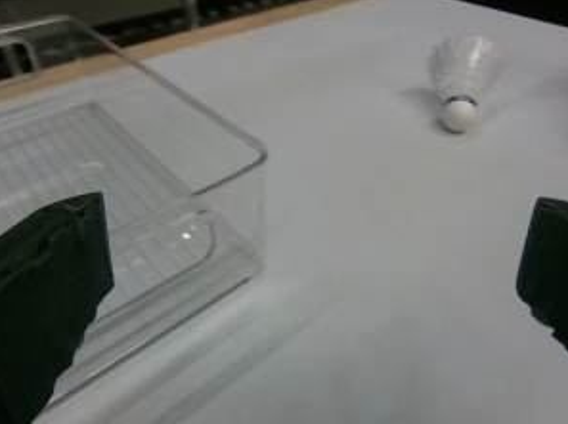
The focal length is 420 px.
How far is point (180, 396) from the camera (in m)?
0.18
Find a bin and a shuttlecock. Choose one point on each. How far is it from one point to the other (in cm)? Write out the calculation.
Bin: pixel (60, 186), depth: about 28.4 cm
Shuttlecock: pixel (463, 75), depth: about 34.2 cm
Difference across the image: about 31.8 cm
Depth difference = 34.2 - 28.4 = 5.8 cm
Distance = sqrt(difference across the image^2 + depth difference^2) = sqrt(31.8^2 + 5.8^2) = 32.3 cm
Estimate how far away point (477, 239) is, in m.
0.25
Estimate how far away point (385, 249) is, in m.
0.24
